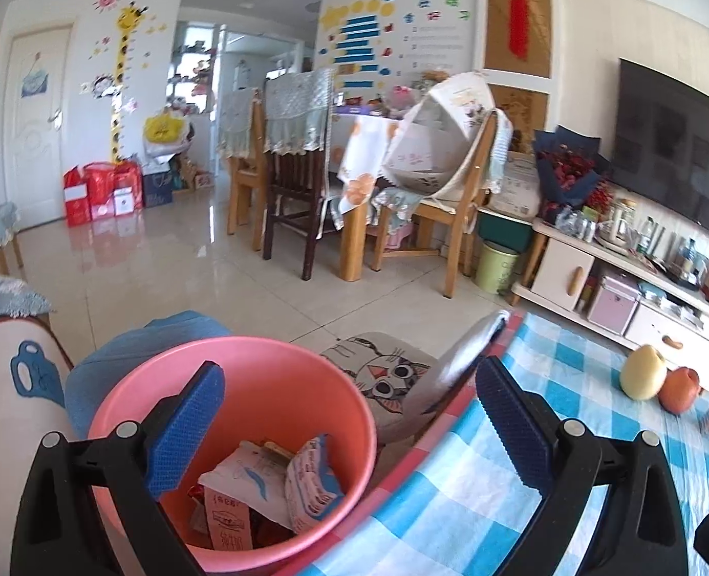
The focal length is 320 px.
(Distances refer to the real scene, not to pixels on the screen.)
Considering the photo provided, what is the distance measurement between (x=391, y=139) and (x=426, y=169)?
0.810 ft

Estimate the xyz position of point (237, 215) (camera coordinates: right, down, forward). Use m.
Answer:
(-0.797, -0.490, 2.002)

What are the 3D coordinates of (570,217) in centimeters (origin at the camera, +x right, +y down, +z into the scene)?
(97.5, -30.7, 114.9)

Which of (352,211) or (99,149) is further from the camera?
(99,149)

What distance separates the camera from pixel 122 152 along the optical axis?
2.143 meters

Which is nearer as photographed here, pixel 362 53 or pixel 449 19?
pixel 449 19

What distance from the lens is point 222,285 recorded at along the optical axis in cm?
137.7

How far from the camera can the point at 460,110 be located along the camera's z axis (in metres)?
1.098

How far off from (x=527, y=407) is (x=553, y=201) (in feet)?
5.125

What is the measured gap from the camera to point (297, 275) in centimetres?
151.6

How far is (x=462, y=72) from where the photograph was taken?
4.936 ft

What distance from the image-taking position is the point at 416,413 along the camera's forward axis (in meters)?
0.369

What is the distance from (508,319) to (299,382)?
36.9 cm

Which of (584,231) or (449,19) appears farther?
(449,19)

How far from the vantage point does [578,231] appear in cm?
113.2

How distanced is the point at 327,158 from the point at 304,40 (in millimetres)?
4037

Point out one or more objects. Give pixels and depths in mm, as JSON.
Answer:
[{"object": "pink bucket", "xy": [251, 364], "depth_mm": 289}, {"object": "counter", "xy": [456, 482], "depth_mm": 219}]

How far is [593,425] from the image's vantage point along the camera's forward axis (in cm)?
26.9
